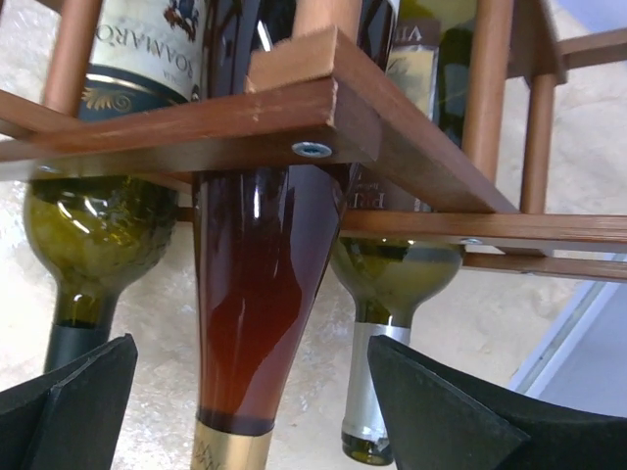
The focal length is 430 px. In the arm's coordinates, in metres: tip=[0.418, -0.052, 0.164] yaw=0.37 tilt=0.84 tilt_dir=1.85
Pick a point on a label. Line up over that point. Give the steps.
Label: at (364, 426)
Going straight down, the gripper lands at: (251, 344)
Error right in the picture ≈ 0.064 m
Error up in the picture ≈ -0.052 m
Picture right, in the arm's axes = (cos(yaw), sin(yaw)) = (cos(0.37), sin(0.37)) = (0.932, 0.362)
Picture up, in the arm's axes = (-sin(yaw), cos(yaw)) = (-0.362, 0.932)
Move = error right × picture right + error up × picture up = 0.064 × (0.932, 0.362) + (-0.052) × (-0.362, 0.932) = (0.078, -0.025) m
Goal = tip + move = (0.418, -0.052) + (0.078, -0.025) = (0.496, -0.077) m
Distance to move = √(0.078² + (-0.025)²) = 0.082 m
Lined up before moving (within 0.02 m)? 0.082 ≥ 0.02, so no
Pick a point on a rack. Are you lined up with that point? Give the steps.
Rack: at (324, 100)
Going straight down, the gripper lands at: (251, 344)
Error right in the picture ≈ 0.004 m
Error up in the picture ≈ 0.050 m
Picture right, in the arm's axes = (cos(yaw), sin(yaw)) = (cos(0.37), sin(0.37)) = (0.932, 0.362)
Picture up, in the arm's axes = (-sin(yaw), cos(yaw)) = (-0.362, 0.932)
Move = error right × picture right + error up × picture up = 0.004 × (0.932, 0.362) + 0.050 × (-0.362, 0.932) = (-0.014, 0.048) m
Goal = tip + move = (0.418, -0.052) + (-0.014, 0.048) = (0.404, -0.004) m
Distance to move = √((-0.014)² + 0.048²) = 0.050 m
Lined up (within 0.02 m)? 0.050 ≥ 0.02, so no
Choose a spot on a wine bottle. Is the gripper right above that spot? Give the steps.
Wine bottle: at (269, 210)
Going straight down, the gripper lands at: (251, 344)
Error right in the picture ≈ 0.005 m
Error up in the picture ≈ 0.044 m
Picture right, in the arm's axes = (cos(yaw), sin(yaw)) = (cos(0.37), sin(0.37)) = (0.932, 0.362)
Picture up, in the arm's axes = (-sin(yaw), cos(yaw)) = (-0.362, 0.932)
Move = error right × picture right + error up × picture up = 0.005 × (0.932, 0.362) + 0.044 × (-0.362, 0.932) = (-0.011, 0.043) m
Goal = tip + move = (0.418, -0.052) + (-0.011, 0.043) = (0.407, -0.009) m
Distance to move = √((-0.011)² + 0.043²) = 0.044 m
Lined up (within 0.02 m)? 0.044 ≥ 0.02, so no
